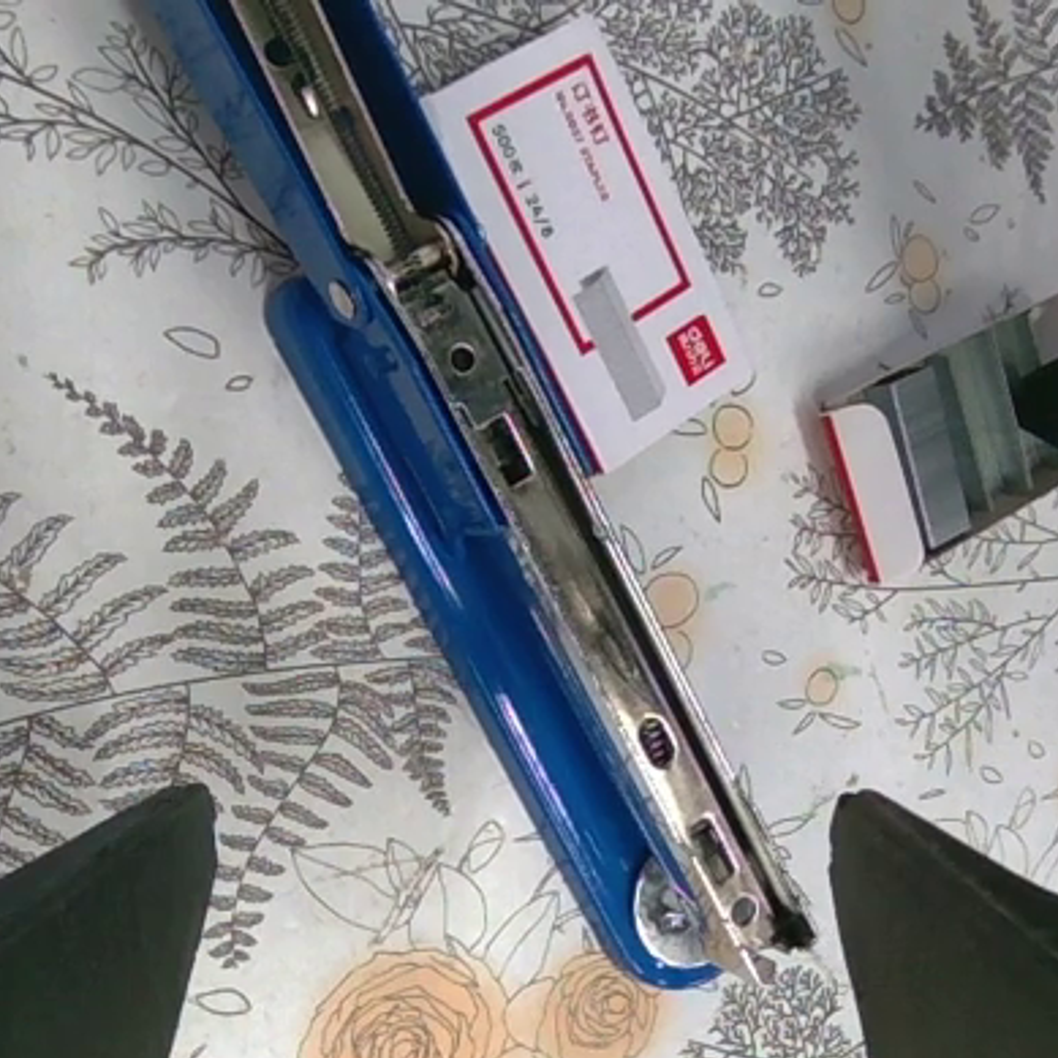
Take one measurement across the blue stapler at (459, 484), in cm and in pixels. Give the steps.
True size ~ 3.7 cm
Edges: (376, 525), (574, 430)
Apparent size = sqrt((574 - 376)**2 + (525 - 430)**2) = 220 px
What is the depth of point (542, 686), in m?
0.202
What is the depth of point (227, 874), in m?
0.195
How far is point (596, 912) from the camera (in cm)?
22.1
